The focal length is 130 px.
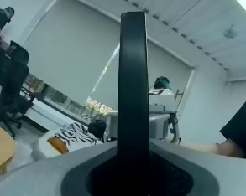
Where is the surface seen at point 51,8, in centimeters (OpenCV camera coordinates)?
(-152.5, -179.0, 204.9)

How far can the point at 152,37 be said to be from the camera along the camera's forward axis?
2285 millimetres

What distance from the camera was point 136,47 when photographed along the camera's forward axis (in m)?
0.077

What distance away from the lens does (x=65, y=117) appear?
6.890ft

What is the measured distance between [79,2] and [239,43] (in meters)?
3.215

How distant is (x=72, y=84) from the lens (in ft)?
7.476

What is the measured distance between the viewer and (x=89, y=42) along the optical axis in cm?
226.4

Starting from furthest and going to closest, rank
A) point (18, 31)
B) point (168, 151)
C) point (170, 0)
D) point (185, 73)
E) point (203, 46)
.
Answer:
point (185, 73), point (203, 46), point (18, 31), point (170, 0), point (168, 151)

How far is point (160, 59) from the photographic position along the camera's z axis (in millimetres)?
2516

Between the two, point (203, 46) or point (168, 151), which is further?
point (203, 46)

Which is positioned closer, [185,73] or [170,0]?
[170,0]

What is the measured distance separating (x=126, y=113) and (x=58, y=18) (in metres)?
2.883

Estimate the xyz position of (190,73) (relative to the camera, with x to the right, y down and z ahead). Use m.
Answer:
(1.548, -0.539, 2.658)

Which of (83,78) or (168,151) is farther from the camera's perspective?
(83,78)

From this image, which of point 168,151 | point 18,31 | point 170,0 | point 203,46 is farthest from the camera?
point 203,46

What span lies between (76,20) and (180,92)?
2708 mm

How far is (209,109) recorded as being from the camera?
256.8 centimetres

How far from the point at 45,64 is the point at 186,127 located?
10.051 ft

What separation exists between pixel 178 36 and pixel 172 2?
32.98 inches

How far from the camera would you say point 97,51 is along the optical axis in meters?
2.307

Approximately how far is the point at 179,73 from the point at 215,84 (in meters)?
0.952

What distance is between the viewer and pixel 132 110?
80 mm

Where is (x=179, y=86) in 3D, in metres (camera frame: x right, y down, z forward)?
(1.260, -0.228, 2.643)
